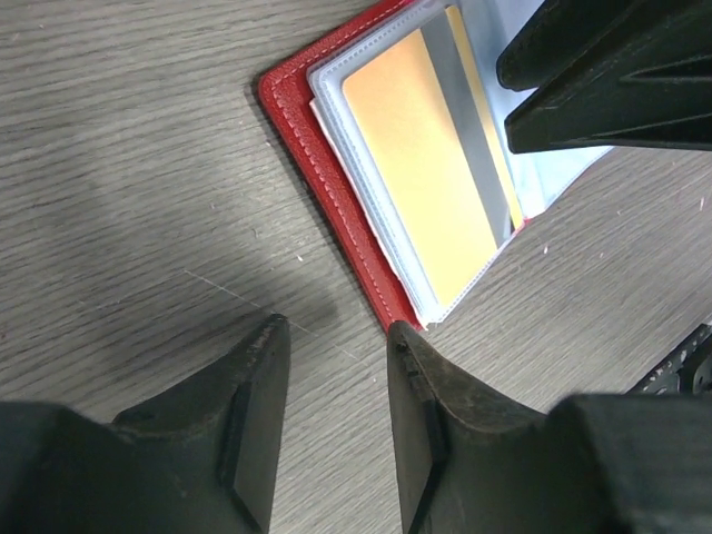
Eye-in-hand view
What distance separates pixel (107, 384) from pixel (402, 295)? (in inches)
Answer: 3.7
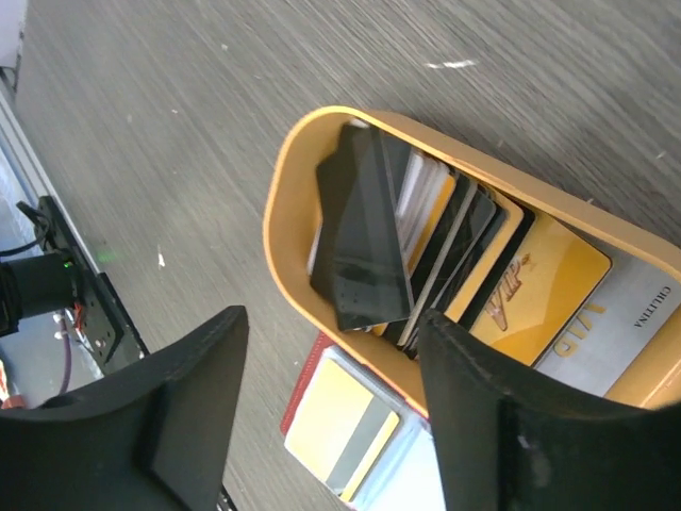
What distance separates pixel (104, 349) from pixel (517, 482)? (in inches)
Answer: 20.1
